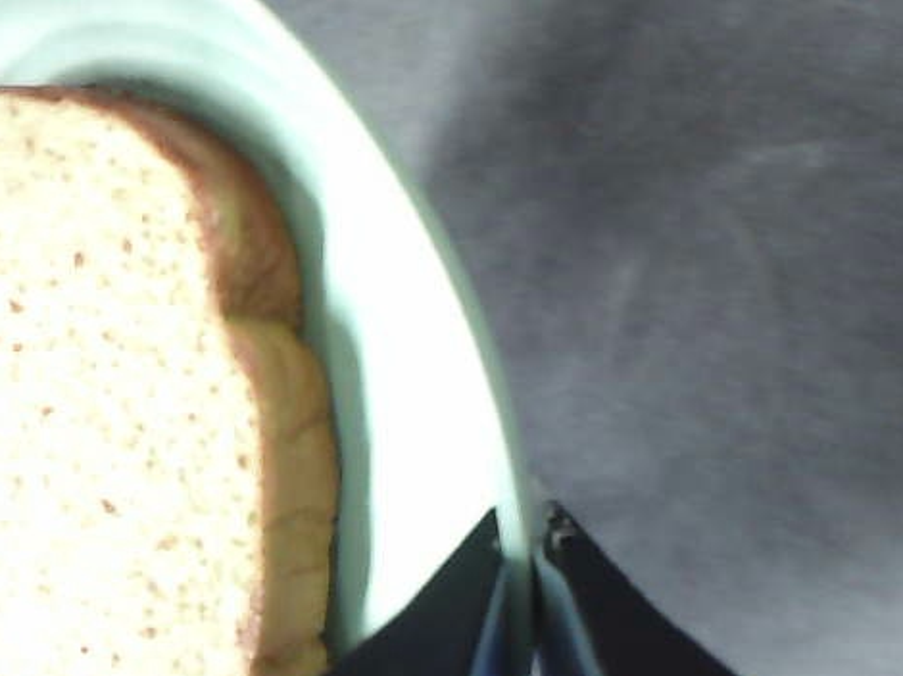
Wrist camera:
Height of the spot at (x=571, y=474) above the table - 0 mm
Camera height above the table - 250 mm
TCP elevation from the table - 128 mm
